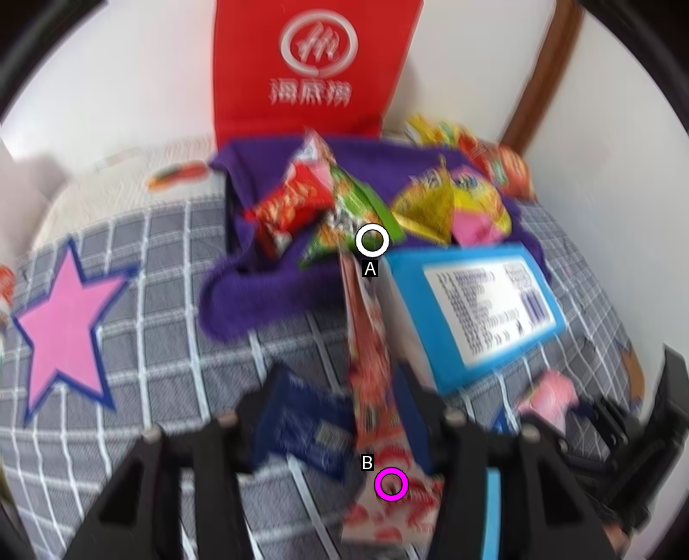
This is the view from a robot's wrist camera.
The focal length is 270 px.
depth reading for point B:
12.0cm
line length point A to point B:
14.2cm
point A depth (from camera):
15.1cm
